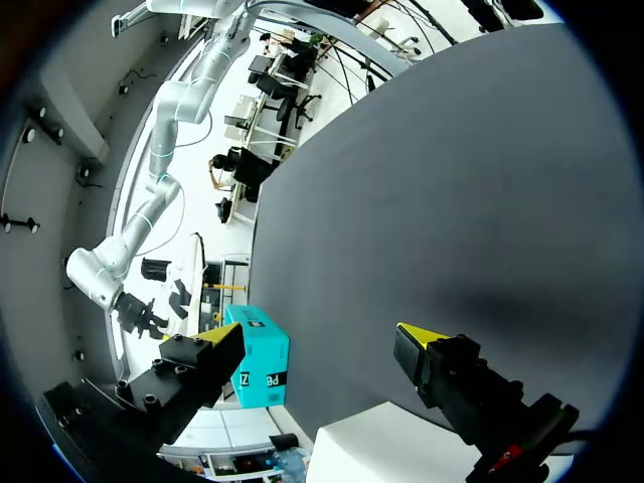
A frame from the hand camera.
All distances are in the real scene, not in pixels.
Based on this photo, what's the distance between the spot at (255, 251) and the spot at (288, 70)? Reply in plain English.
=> The Euclidean distance from the spot at (255, 251) to the spot at (288, 70) measures 179.2 inches.
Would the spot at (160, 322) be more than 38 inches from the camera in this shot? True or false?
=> false
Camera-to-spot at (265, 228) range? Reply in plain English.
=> From the lens, the spot at (265, 228) is about 39.9 inches away.
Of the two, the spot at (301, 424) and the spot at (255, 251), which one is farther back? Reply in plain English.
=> In terms of distance to the camera, between the spot at (301, 424) and the spot at (255, 251) the larger belongs to the spot at (255, 251).
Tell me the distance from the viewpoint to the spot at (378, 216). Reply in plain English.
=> The spot at (378, 216) has a depth from the camera of 15.1 inches.
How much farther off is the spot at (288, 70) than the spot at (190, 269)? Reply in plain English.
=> Relative to the spot at (190, 269), the spot at (288, 70) is further back by 119.3 inches.
